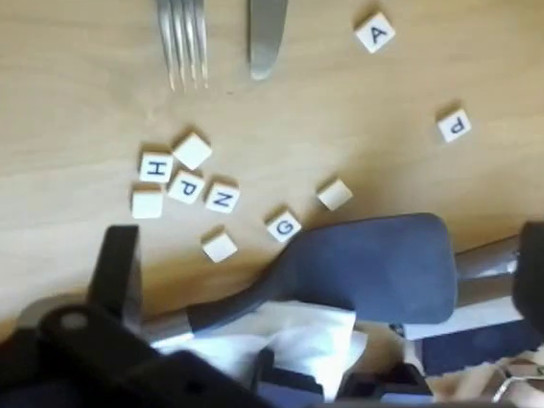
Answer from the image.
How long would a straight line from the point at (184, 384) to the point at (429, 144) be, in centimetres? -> 43.1
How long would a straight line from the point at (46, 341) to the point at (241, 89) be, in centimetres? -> 33.7
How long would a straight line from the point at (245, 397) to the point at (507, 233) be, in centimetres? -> 52.4
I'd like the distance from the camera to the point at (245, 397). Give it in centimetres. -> 9.1
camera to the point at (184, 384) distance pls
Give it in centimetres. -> 9.3
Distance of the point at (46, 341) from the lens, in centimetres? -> 10.9
